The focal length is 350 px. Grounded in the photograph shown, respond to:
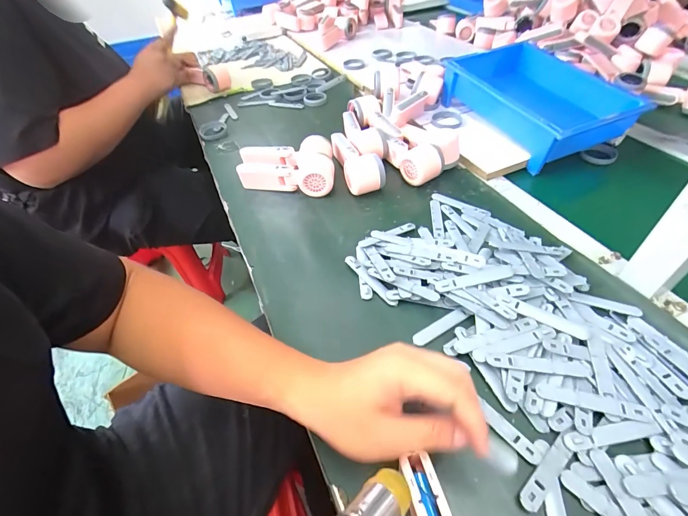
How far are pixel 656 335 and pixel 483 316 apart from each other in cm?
17.9

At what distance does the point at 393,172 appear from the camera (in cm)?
61.2

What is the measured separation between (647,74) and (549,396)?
2.600 feet

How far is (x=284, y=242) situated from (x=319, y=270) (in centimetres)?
8.9

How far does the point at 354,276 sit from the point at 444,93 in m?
0.515

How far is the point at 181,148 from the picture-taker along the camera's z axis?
38.30 inches

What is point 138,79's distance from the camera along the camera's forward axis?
828mm

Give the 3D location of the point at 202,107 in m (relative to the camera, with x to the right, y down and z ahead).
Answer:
(-0.372, -0.397, 0.911)

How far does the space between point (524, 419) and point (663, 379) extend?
14.7 centimetres

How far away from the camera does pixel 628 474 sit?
0.923 ft

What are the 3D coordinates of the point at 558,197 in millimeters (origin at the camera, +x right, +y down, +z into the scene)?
(400, -112, 642)

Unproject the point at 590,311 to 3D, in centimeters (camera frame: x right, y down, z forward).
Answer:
(27.9, 6.1, 39.2)

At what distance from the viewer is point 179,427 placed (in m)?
0.412

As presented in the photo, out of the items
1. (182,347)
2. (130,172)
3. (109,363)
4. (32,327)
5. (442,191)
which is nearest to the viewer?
(32,327)

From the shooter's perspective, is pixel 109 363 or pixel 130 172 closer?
pixel 130 172

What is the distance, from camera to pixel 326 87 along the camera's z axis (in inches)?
36.51

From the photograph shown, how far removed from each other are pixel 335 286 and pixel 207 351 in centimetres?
18.9

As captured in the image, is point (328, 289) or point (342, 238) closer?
point (328, 289)

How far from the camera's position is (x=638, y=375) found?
340 millimetres

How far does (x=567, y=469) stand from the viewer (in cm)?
29.3

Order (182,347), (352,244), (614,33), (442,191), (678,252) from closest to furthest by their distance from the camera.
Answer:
(182,347)
(678,252)
(352,244)
(442,191)
(614,33)

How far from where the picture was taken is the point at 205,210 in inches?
39.67

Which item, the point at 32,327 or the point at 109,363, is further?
the point at 109,363
